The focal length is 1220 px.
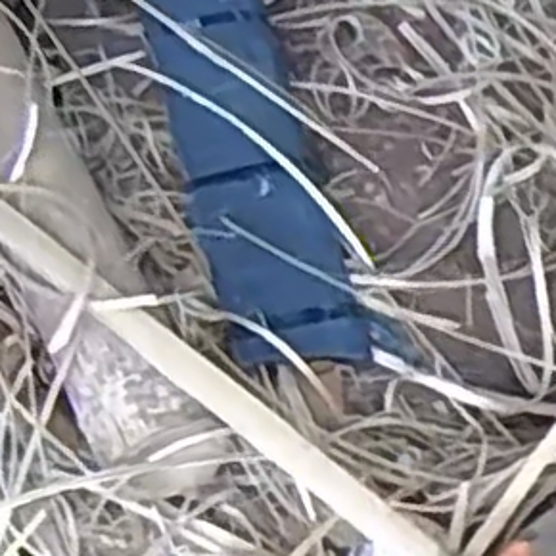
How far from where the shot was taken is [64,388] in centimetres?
42.9

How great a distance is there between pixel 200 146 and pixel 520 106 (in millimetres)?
177

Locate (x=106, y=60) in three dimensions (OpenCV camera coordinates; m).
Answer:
(-0.083, -0.105, 0.599)

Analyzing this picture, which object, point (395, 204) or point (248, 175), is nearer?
point (248, 175)

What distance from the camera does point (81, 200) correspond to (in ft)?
1.53

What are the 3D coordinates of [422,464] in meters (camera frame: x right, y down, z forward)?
(0.055, 0.071, 0.465)

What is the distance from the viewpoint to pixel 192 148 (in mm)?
519

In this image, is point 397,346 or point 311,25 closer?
point 397,346

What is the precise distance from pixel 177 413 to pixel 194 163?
0.14 metres

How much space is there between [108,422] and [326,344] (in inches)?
4.49

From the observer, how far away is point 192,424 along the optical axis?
0.41 m

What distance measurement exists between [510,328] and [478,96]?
0.445 feet

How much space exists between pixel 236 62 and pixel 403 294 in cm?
12.4

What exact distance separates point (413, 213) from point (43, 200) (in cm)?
18.3

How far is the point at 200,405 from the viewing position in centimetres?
40.9

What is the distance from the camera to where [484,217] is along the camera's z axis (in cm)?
54.1

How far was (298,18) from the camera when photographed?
64.7cm

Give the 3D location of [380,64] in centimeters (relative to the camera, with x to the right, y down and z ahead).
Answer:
(5.2, -10.8, 61.7)

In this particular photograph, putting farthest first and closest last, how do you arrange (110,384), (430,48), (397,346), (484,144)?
(430,48) > (484,144) > (397,346) > (110,384)

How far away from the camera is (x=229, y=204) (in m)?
0.51

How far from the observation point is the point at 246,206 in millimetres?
511

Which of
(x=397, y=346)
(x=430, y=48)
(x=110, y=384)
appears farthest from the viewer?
(x=430, y=48)

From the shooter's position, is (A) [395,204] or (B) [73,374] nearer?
(B) [73,374]
